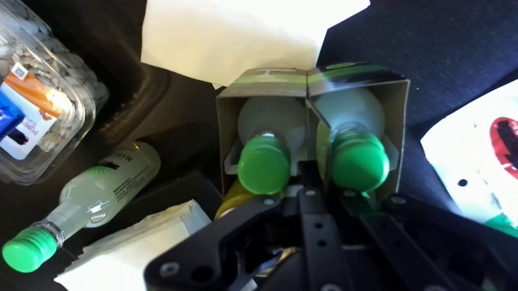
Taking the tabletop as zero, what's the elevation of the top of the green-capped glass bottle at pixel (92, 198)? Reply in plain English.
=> It reaches 16.7cm.
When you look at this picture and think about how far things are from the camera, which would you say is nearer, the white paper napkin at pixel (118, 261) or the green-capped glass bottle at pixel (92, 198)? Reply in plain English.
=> The green-capped glass bottle, by the look of it.
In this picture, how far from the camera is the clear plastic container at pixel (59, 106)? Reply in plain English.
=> 26.3cm, roughly.
